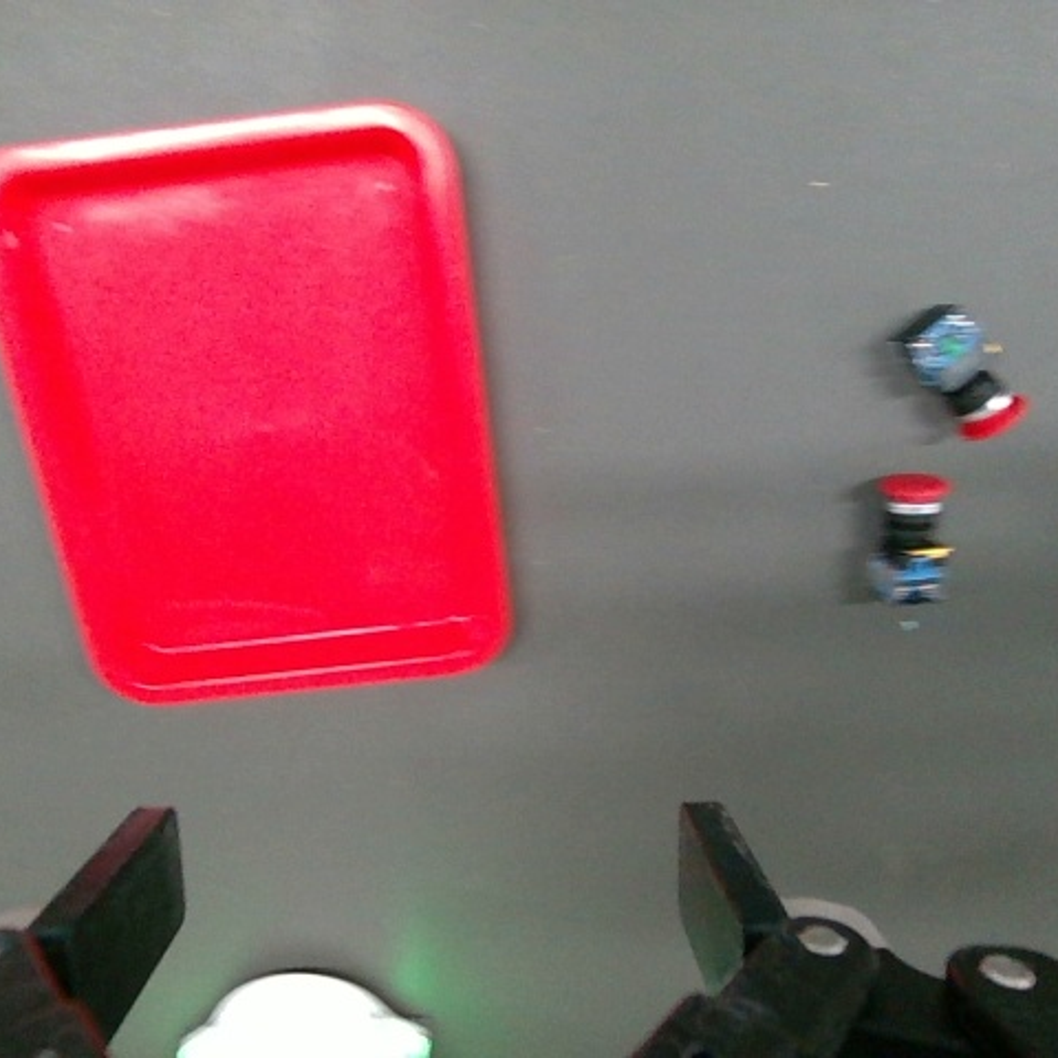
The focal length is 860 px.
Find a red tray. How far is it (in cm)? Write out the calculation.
Location: (232, 314)
Edge pixels: (201, 125), (268, 688)
Apparent span = √((268 − 201)² + (688 − 125)²) = 567 px
True span ≈ 33.2 cm
Distance = focal length × true span / apparent span = 860 × 33.2 / 567 = 50.4 cm
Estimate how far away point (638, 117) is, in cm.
46.9
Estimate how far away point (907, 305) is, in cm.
50.3
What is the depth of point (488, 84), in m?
0.463
